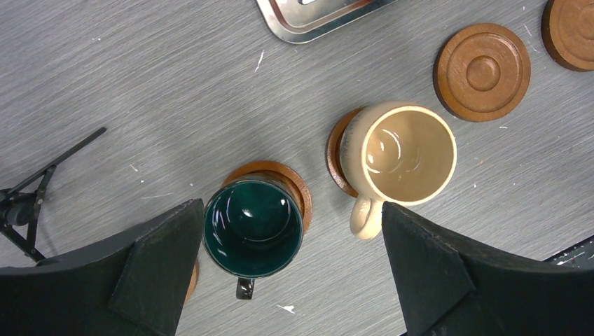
Determine the physical width of the coaster at (481,73). Reply in plain English.
=> About 114 mm across.
